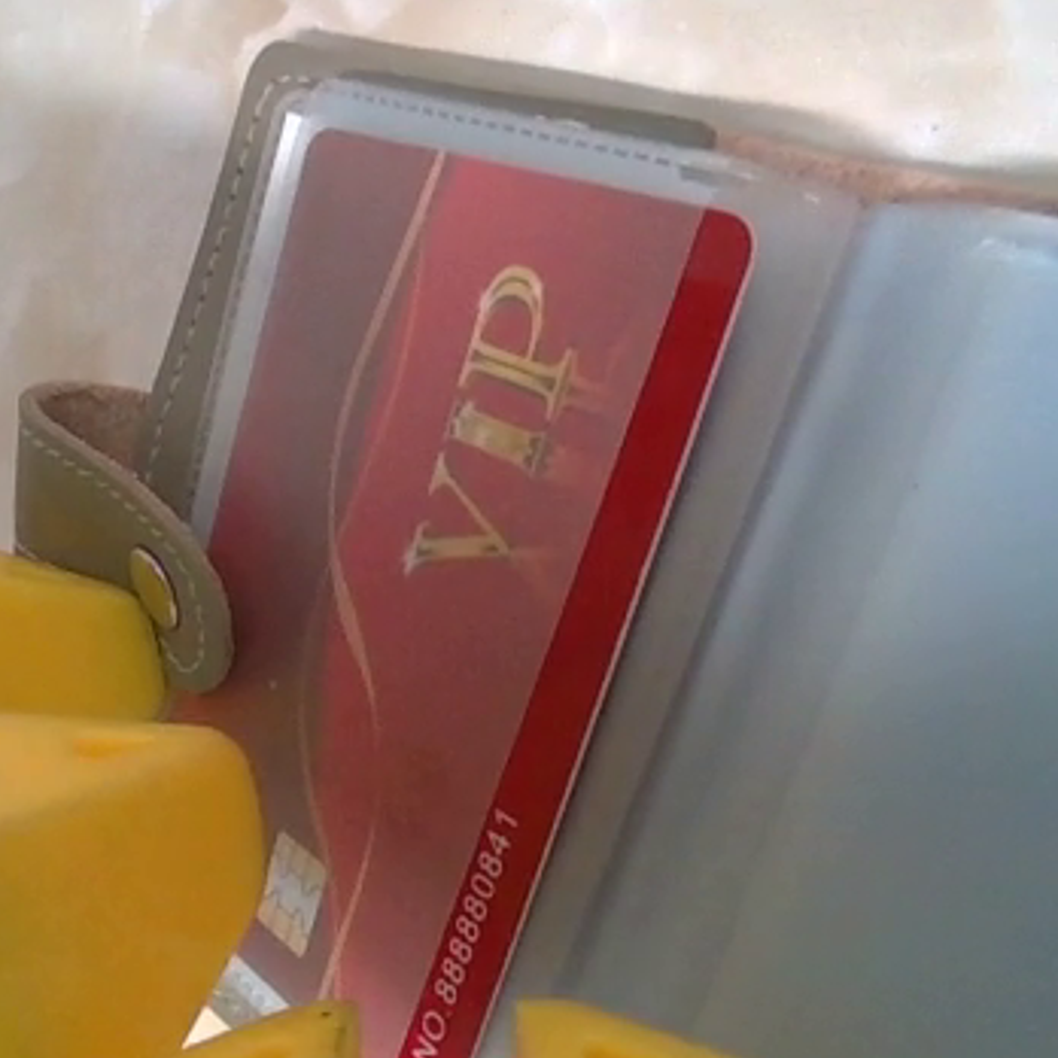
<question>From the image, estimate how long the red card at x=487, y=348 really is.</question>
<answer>8.4 cm.</answer>
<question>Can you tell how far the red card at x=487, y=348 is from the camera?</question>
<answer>10.8 cm.</answer>
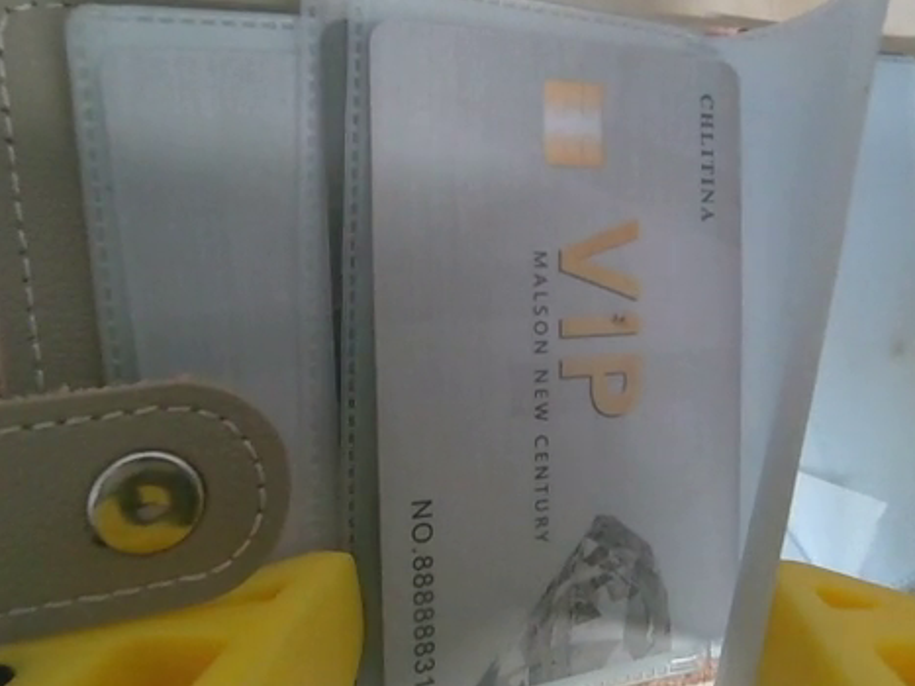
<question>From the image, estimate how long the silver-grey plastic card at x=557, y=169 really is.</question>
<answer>8.3 cm.</answer>
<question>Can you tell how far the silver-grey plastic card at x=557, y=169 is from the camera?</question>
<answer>9.6 cm.</answer>
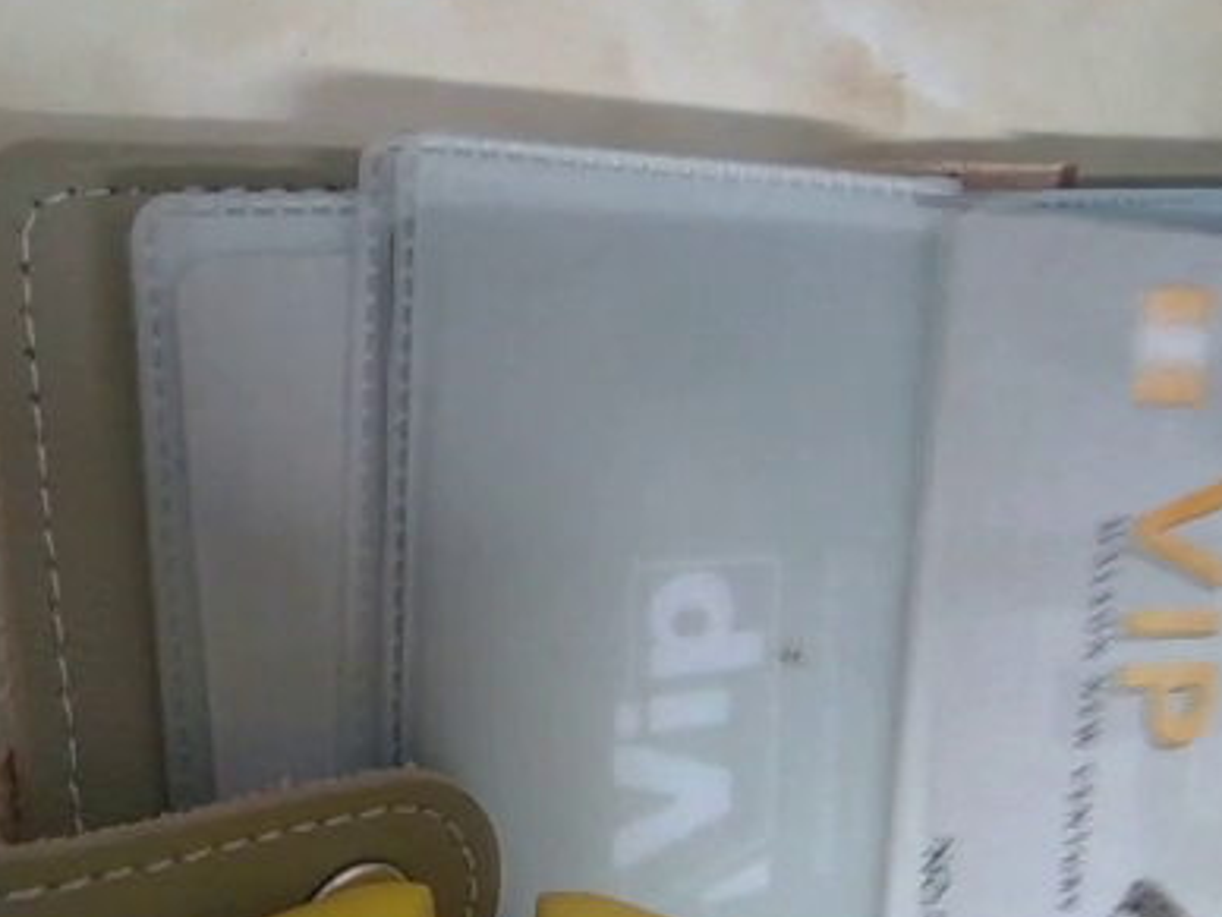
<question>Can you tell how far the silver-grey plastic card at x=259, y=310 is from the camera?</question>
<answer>8.9 cm.</answer>
